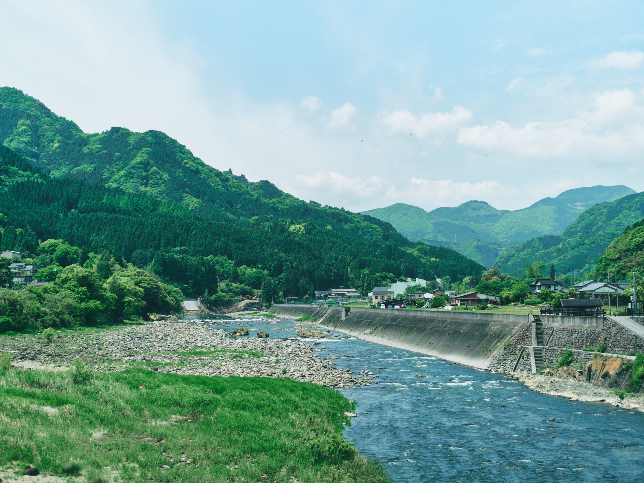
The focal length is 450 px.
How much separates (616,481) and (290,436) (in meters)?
14.1

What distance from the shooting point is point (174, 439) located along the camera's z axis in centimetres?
1939

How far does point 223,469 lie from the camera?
17234 millimetres

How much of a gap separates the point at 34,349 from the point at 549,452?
4684cm

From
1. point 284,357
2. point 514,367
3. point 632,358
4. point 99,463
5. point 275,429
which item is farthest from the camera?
point 284,357

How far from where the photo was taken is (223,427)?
21625mm

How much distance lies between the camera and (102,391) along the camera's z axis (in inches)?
926

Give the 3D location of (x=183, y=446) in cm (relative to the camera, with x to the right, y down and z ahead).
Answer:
(-576, 853, 1883)

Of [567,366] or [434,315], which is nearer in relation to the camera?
[567,366]

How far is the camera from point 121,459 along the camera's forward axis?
16562 mm

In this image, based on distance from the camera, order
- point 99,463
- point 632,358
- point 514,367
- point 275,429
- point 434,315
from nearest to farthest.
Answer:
point 99,463
point 275,429
point 632,358
point 514,367
point 434,315

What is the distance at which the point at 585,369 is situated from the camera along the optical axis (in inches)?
1371

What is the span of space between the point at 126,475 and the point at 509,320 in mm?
42055

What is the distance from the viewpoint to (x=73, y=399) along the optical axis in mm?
21250

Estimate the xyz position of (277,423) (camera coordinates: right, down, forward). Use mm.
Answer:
(-2292, 9409, 23359)

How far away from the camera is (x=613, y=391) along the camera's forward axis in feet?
102

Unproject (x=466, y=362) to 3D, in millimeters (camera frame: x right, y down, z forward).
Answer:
(15214, 12773, 47719)

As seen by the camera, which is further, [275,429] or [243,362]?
[243,362]

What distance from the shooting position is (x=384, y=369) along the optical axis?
45844 mm

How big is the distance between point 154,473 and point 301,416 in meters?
10.7

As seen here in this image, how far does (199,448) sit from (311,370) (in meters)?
23.5

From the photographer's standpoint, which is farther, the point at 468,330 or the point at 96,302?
the point at 96,302

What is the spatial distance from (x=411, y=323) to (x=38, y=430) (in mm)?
59191
